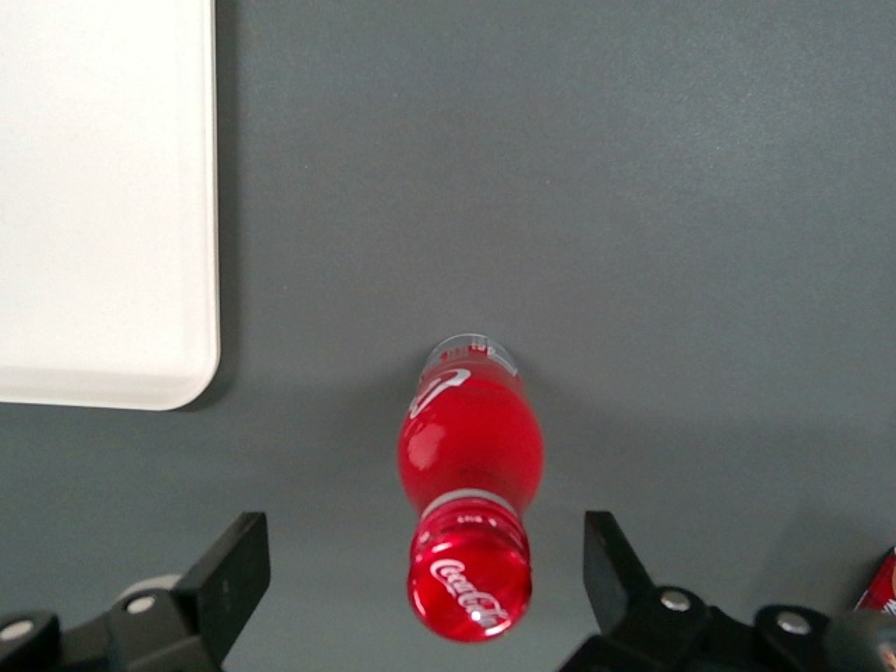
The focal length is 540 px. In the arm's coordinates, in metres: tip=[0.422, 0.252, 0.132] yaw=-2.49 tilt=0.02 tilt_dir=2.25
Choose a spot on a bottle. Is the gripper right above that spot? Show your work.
Bottle: pixel (471, 454)
Spot straight below the gripper: (420, 521)
Offset right in the picture ≈ 0.015 m
Offset up in the picture ≈ 0.015 m
Picture right, in the arm's axes = (cos(yaw), sin(yaw)) = (cos(-2.49), sin(-2.49)) = (-0.795, -0.606)
Picture up, in the arm's axes = (-sin(yaw), cos(yaw)) = (0.606, -0.795)
Move = offset right × picture right + offset up × picture up = 0.015 × (-0.795, -0.606) + 0.015 × (0.606, -0.795) = (-0.003, -0.021) m
New position = tip + move = (0.422, 0.252) + (-0.003, -0.021) = (0.419, 0.231) m
Length of the move = √((-0.003)² + (-0.021)²) = 0.021 m
Lined up (within 0.02 m)? 0.021 ≥ 0.02, so no
